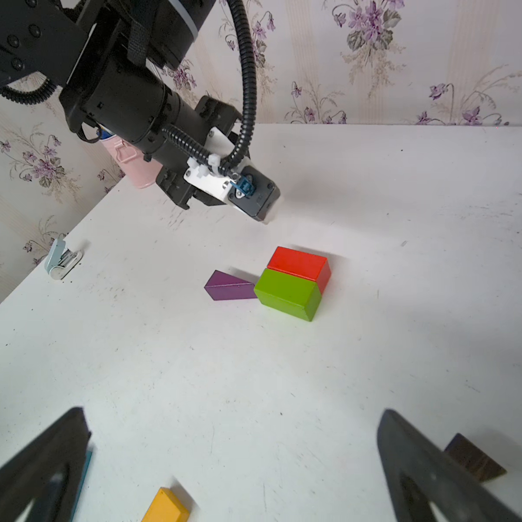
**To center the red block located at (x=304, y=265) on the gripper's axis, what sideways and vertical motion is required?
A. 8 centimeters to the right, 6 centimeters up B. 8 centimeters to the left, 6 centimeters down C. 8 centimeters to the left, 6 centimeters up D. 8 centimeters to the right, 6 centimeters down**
D

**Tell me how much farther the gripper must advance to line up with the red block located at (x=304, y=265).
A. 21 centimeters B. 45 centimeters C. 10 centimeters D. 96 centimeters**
A

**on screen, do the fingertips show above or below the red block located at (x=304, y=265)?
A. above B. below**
B

